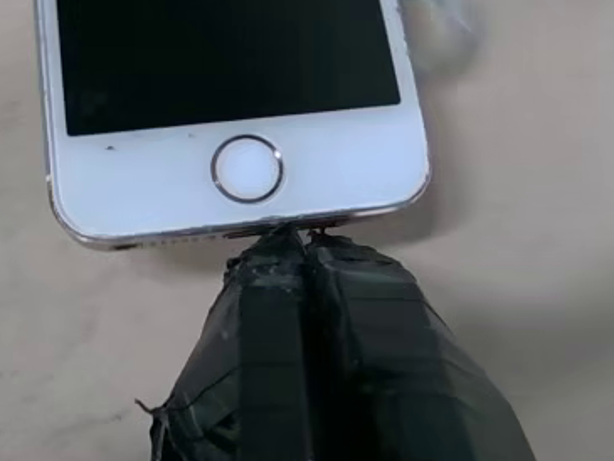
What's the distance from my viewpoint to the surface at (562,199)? Somewhere near 12.2 centimetres.
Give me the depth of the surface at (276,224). It's roughly 10.3 centimetres from the lens.
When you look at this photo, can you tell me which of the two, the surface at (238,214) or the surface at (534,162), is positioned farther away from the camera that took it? The surface at (534,162) is deeper.
